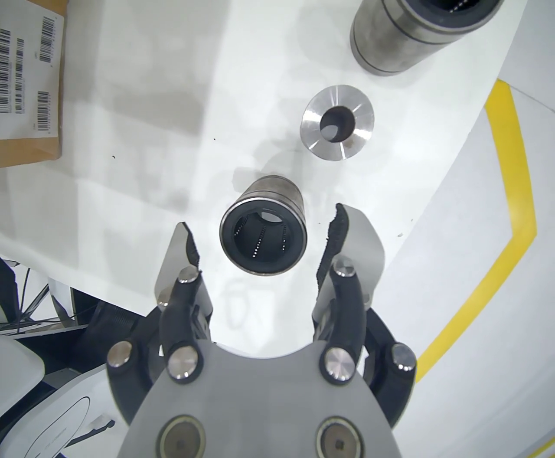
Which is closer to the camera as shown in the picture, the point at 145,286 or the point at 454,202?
the point at 145,286

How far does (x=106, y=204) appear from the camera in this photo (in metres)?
0.205

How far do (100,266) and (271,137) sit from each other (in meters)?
0.248

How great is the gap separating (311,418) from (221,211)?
16.4 cm

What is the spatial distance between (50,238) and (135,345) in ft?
0.890

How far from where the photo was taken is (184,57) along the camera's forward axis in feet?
0.487

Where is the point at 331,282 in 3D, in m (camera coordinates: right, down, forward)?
(0.024, 0.025, 0.083)

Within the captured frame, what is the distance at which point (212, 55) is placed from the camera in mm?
146

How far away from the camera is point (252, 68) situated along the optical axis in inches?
5.74

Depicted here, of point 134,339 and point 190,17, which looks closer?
point 134,339

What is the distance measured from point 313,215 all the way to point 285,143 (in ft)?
0.212

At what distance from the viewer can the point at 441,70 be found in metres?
0.127

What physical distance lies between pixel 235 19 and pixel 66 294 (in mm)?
837

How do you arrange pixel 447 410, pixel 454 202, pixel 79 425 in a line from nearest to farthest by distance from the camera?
pixel 79 425 → pixel 454 202 → pixel 447 410

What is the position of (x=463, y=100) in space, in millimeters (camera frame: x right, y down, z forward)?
(136, -85, 131)

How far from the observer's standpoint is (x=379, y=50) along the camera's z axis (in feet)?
0.348

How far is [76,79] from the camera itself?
0.534ft

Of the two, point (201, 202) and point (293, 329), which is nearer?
point (201, 202)

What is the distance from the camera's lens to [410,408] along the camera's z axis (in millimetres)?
1096

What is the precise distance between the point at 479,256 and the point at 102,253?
45.47 inches

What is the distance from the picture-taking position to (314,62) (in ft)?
0.455

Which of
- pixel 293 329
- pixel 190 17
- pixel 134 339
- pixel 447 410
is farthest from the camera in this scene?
pixel 447 410

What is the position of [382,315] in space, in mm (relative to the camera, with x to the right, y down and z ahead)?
(504, 424, 901)
